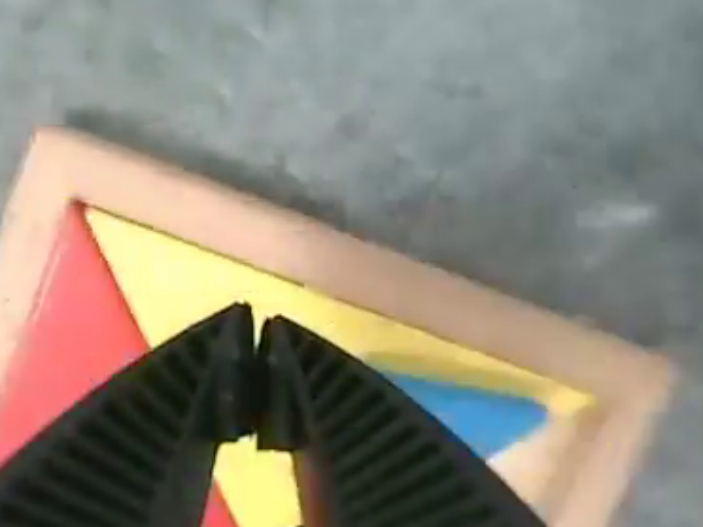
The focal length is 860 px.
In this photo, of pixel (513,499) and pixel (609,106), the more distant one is pixel (609,106).
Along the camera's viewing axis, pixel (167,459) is 10 centimeters out.
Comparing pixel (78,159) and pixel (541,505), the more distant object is pixel (541,505).
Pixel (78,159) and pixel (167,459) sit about 7 centimeters from each other.
